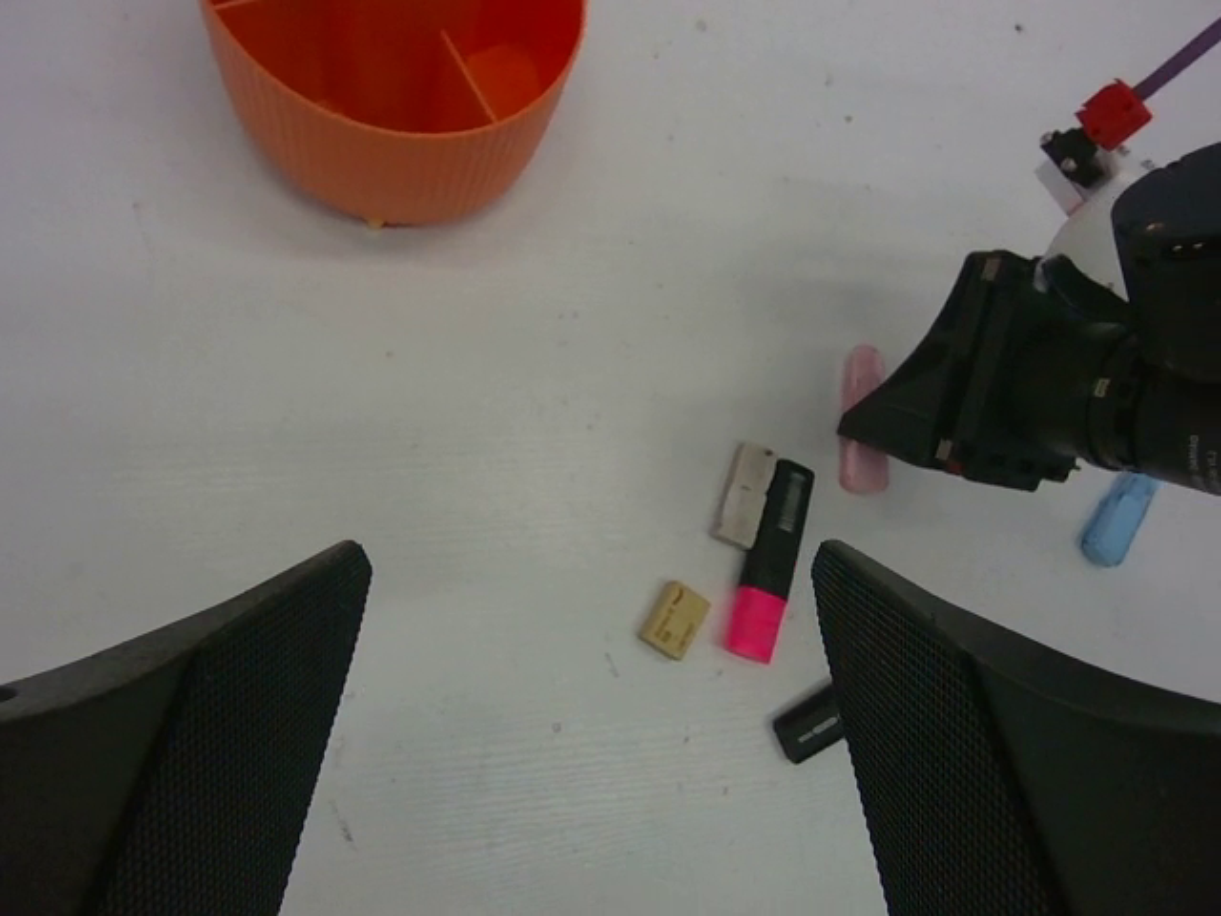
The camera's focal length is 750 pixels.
What's the range from the camera to the pink-ended highlighter @ <767, 558> (centimetres)? It's about 37.8 cm away.
Can the hand, opened 1 cm, get around the tan block @ <672, 619>? Reply YES or NO. NO.
Looking at this photo, what's the depth of the tan block @ <672, 619> (centimetres)? It's roughly 35.9 cm from the lens.
